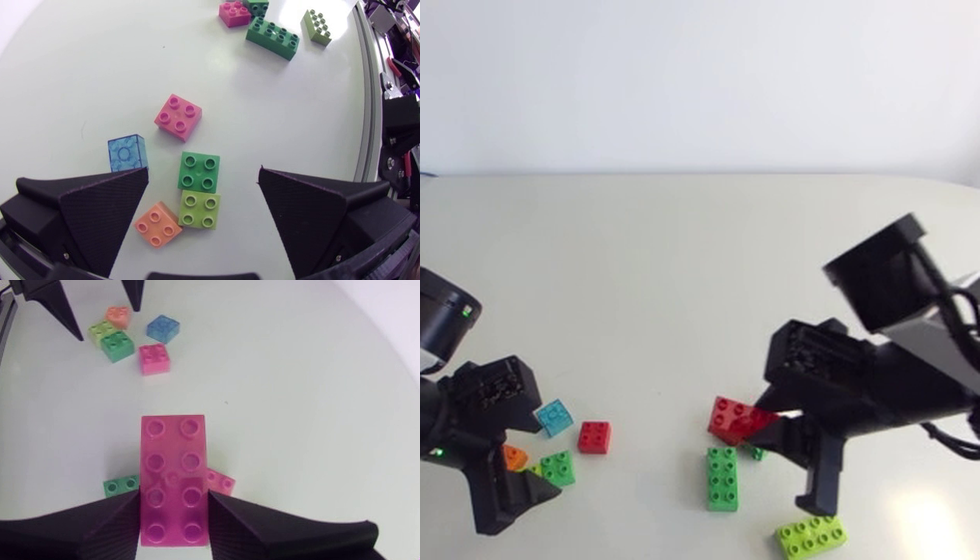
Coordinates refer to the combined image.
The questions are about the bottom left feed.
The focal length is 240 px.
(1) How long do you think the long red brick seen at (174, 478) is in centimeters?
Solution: 6.1
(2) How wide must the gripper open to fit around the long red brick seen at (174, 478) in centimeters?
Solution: 3.0
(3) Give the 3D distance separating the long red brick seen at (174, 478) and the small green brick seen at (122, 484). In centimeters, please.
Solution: 10.0
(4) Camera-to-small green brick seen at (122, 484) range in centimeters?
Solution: 19.1
